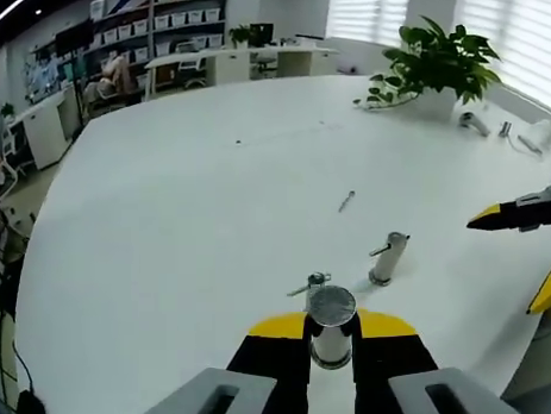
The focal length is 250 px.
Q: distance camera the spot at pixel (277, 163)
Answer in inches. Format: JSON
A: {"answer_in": 17.2}
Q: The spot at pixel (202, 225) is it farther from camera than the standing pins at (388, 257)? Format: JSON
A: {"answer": true}
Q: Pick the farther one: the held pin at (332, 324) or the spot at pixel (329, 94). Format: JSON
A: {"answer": "spot at pixel (329, 94)"}
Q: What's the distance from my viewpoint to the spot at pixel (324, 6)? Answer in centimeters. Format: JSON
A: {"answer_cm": 310.1}
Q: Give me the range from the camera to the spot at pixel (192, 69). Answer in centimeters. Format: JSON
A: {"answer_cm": 371.5}
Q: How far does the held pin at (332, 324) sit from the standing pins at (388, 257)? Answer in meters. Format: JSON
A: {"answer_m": 0.151}
